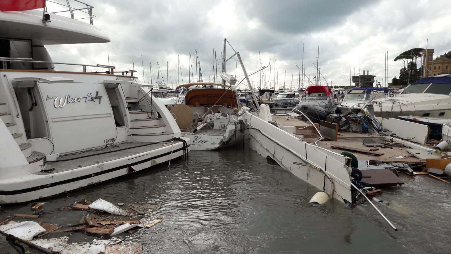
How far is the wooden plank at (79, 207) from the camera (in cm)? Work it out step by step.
Edges: (71, 206), (88, 208)
True size: about 32.3 cm
Size in the image = sqrt((88 - 71)^2 + (208 - 206)^2) = 17 px
Focal length: about 270 px
Distance from the camera = focal length * true size / size in the image = 270 * 32.3 / 17 = 513.0 cm
